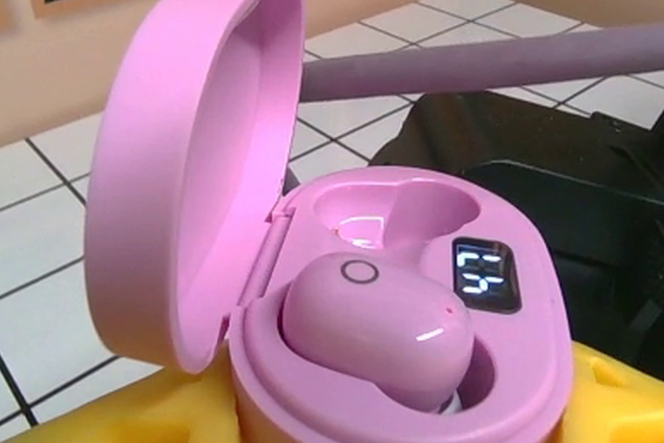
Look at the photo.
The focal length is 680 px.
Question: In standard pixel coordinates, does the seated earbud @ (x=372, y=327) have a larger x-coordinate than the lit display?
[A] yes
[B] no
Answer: [B] no

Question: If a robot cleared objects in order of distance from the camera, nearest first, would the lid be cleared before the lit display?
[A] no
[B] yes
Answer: [B] yes

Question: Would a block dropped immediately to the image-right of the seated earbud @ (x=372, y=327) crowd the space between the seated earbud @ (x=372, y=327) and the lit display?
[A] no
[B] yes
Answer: [B] yes

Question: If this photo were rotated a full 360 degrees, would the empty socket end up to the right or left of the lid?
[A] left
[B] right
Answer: [B] right

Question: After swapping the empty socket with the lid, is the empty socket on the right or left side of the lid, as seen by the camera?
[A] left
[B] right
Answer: [A] left

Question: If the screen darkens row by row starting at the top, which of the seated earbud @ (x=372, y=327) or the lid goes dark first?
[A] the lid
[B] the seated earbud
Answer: [A] the lid

